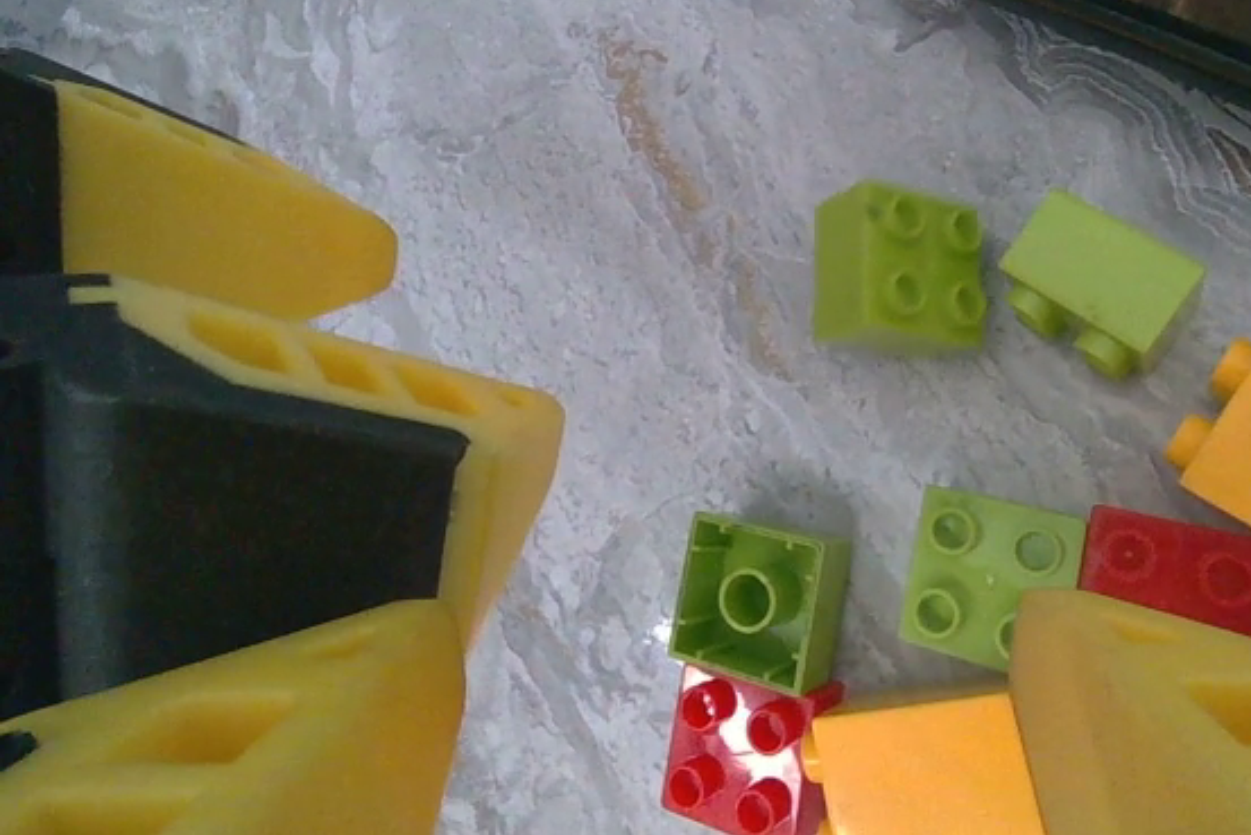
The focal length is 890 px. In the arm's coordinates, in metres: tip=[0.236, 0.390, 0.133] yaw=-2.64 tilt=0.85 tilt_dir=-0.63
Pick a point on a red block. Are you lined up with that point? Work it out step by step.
Red block: at (1204, 573)
Spot straight below the gripper: (941, 607)
Error right in the picture ~ 0.046 m
Error up in the picture ~ 0.005 m
Picture right, in the arm's axes = (cos(yaw), sin(yaw)) = (cos(-2.64), sin(-2.64)) = (-0.877, -0.481)
Picture up, in the arm's axes = (-sin(yaw), cos(yaw)) = (0.481, -0.877)
Move = error right * picture right + error up * picture up = 0.046 * (-0.877, -0.481) + 0.005 * (0.481, -0.877) = (-0.038, -0.027) m
Goal = tip + move = (0.236, 0.390) + (-0.038, -0.027) = (0.198, 0.363) m
Distance to move = sqrt((-0.038)**2 + (-0.027)**2) = 0.047 m
Lined up (within 0.02 m)? 0.047 >= 0.02, so no
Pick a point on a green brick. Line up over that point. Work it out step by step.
Green brick: at (761, 589)
Spot straight below the gripper: (941, 607)
Error right in the picture ~ -0.042 m
Error up in the picture ~ 0.004 m
Picture right, in the arm's axes = (cos(yaw), sin(yaw)) = (cos(-2.64), sin(-2.64)) = (-0.877, -0.481)
Picture up, in the arm's axes = (-sin(yaw), cos(yaw)) = (0.481, -0.877)
Move = error right * picture right + error up * picture up = -0.042 * (-0.877, -0.481) + 0.004 * (0.481, -0.877) = (0.039, 0.017) m
Goal = tip + move = (0.236, 0.390) + (0.039, 0.017) = (0.275, 0.407) m
Distance to move = sqrt(0.039**2 + 0.017**2) = 0.043 m
Lined up already (within 0.02 m)? 0.043 >= 0.02, so no
